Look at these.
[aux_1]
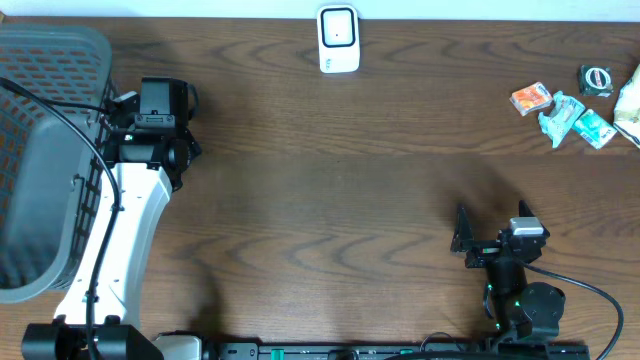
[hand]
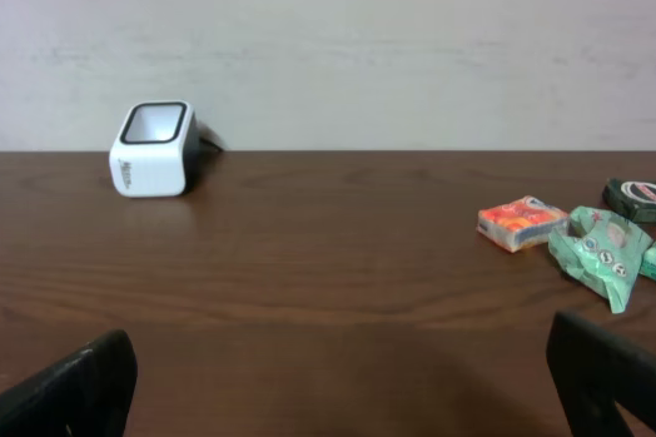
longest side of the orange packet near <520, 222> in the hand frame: 0.079 meters
